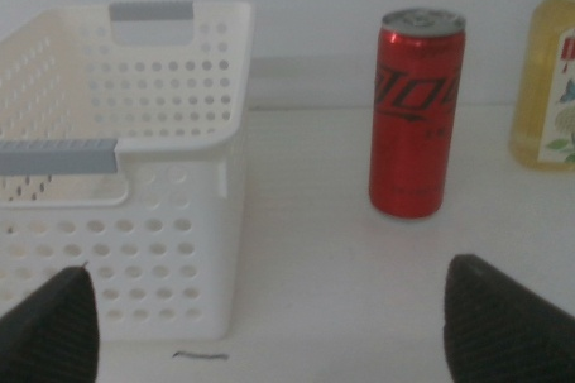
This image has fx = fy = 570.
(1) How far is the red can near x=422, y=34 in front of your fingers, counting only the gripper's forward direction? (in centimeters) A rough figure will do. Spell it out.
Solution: Twenty-six centimetres.
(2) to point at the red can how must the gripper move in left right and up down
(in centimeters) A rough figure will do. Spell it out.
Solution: Right ten centimetres; up one centimetre.
